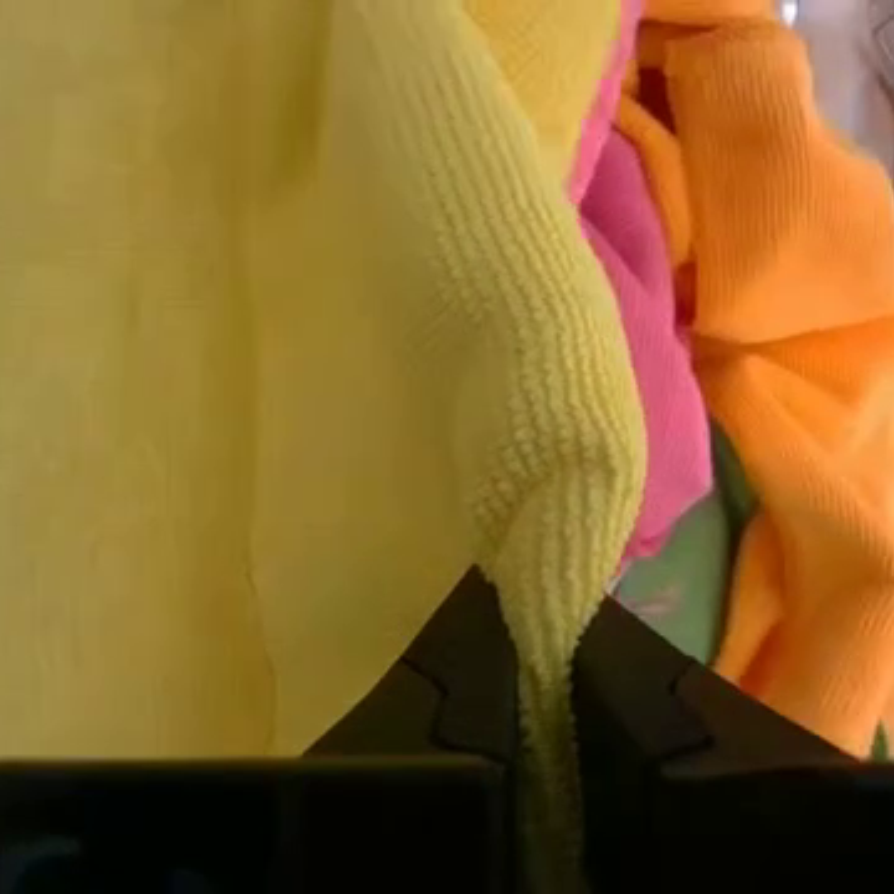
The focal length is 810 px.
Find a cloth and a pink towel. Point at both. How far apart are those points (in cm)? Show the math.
Cloth: pixel (818, 358), depth ≈ 28.3 cm
Pink towel: pixel (624, 232), depth ≈ 21.6 cm
Gap across the image ≈ 8.6 cm
Depth gap = 28.3 − 21.6 = 6.7 cm
Straight-line distance = √(gap across the image² + depth gap²) = √(8.6² + 6.7²) = 10.9 cm
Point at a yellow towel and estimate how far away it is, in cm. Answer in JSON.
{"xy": [150, 351], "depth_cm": 14.9}
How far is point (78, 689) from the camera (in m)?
0.139
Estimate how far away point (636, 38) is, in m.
0.215
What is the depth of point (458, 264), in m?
0.098
